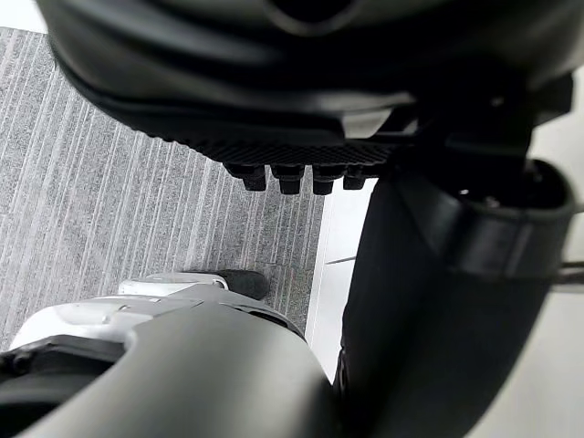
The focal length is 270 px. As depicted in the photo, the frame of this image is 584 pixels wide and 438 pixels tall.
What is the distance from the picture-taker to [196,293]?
9.67 inches

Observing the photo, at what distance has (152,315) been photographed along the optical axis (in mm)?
129

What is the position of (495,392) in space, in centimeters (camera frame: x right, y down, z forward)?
(3.9, 3.3, 5.6)

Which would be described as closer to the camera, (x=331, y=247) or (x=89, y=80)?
(x=89, y=80)

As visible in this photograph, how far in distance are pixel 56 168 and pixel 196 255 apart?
342 millimetres

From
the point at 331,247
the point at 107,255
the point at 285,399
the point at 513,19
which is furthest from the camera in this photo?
the point at 107,255

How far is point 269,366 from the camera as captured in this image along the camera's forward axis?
8.1 centimetres

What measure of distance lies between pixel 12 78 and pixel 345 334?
0.894 m

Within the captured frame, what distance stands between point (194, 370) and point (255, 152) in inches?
2.23

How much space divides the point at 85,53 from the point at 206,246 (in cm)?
57.8

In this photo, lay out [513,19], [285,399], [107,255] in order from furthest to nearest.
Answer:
[107,255], [285,399], [513,19]

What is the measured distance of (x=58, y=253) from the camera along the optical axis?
0.552m

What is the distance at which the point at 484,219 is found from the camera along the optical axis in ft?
0.150

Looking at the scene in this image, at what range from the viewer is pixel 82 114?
1.934 feet

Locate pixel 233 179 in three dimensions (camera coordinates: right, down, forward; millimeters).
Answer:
(-161, -120, 619)

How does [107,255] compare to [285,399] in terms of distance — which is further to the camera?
[107,255]

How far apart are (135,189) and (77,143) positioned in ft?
0.510

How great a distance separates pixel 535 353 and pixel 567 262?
44 mm

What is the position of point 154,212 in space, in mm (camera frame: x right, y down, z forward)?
(-321, -42, 587)

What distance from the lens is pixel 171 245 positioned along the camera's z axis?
22.96 inches

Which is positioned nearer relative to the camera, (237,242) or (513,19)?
(513,19)

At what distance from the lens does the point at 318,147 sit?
0.212 feet

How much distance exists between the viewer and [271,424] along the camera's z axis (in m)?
0.062
